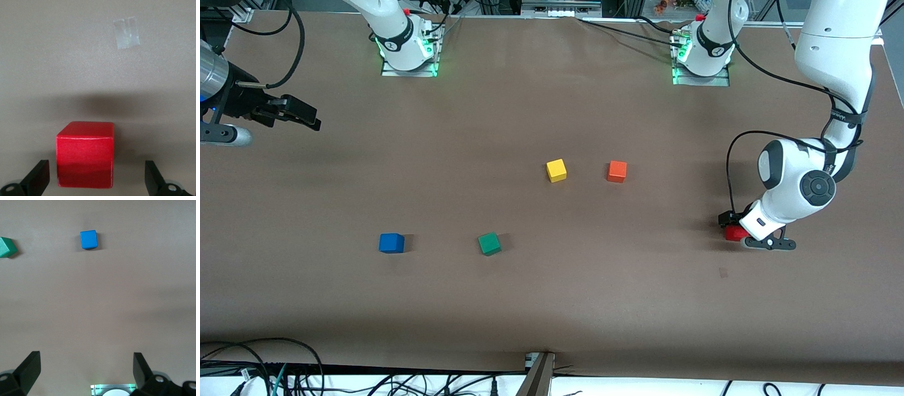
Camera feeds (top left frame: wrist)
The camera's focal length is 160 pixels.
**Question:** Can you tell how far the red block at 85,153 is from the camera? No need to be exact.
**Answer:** Somewhere near 132 millimeters.

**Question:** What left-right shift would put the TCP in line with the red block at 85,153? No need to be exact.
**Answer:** Around 8 millimeters to the left.

